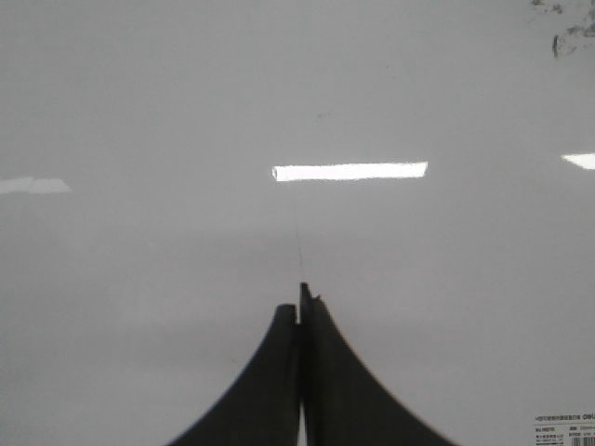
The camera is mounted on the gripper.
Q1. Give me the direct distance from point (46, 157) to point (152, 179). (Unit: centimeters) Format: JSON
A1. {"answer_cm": 7.6}

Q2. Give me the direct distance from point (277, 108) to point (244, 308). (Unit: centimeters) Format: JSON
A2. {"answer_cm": 14.1}

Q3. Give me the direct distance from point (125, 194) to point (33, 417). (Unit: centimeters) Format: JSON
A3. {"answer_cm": 17.5}

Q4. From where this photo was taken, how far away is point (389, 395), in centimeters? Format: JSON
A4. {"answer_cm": 7.2}

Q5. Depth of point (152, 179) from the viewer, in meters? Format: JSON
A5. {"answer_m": 0.319}

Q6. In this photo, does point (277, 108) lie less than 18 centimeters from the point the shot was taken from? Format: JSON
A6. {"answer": false}

